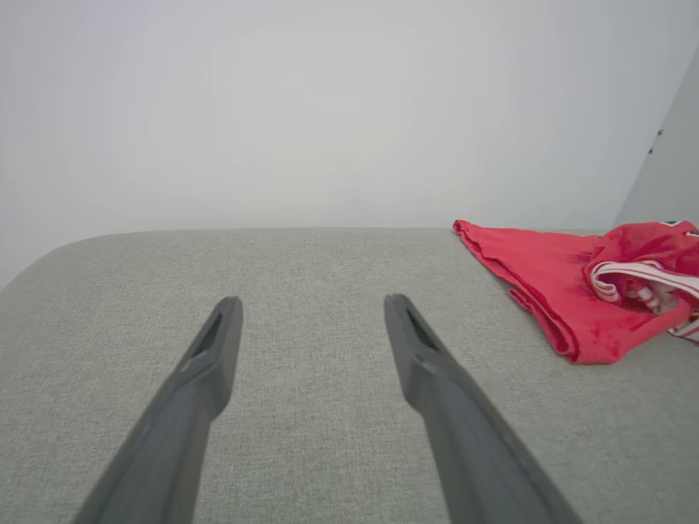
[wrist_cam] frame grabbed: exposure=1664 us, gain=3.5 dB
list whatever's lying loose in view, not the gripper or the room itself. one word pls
Cloth
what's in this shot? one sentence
Two dark gripper fingers reach over a grey, fabric-like surface with a crumpled red and white cloth on the right and pale walls behind.
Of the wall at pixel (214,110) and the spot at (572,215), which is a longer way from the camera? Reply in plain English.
That's the spot at (572,215).
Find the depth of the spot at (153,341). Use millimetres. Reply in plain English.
Around 286 millimeters.
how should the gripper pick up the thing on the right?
Pinch a raised fold and lift slowly, since it's soft and could drag or unfold.
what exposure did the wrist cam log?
The logged exposure was 1664 us.
